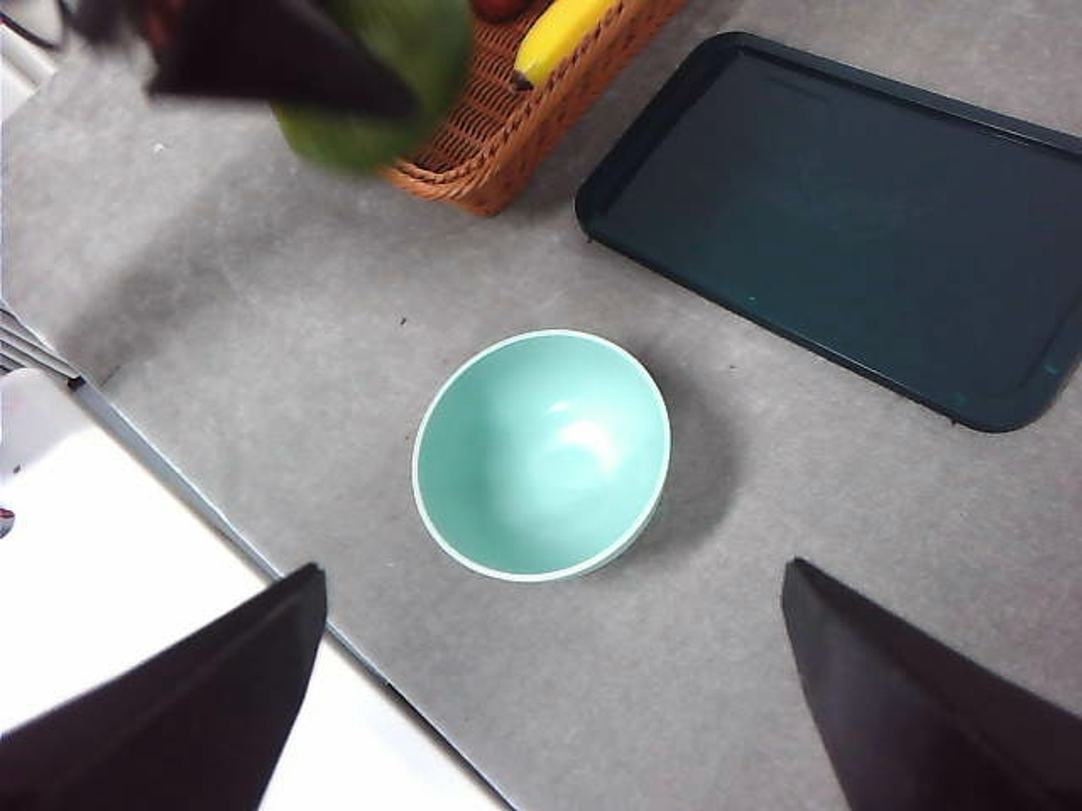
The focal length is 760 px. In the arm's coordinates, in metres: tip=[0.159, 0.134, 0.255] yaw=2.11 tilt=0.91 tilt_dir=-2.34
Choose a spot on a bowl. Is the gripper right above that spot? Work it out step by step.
Bowl: at (541, 453)
Going straight down, the gripper lands at: (726, 732)
Gap right in the image ≈ -0.079 m
Gap up in the image ≈ 0.133 m
Image right, in the arm's axes = (cos(yaw), sin(yaw)) = (cos(2.11), sin(2.11)) = (-0.513, 0.858)
Image up, in the arm's axes = (-sin(yaw), cos(yaw)) = (-0.858, -0.513)
Move = gap right × image right + gap up × image up = -0.079 × (-0.513, 0.858) + 0.133 × (-0.858, -0.513) = (-0.074, -0.136) m
Goal = tip + move = (0.159, 0.134) + (-0.074, -0.136) = (0.085, -0.002) m
Length of the move = √((-0.074)² + (-0.136)²) = 0.155 m
Lined up (within 0.02 m)? 0.155 ≥ 0.02, so no
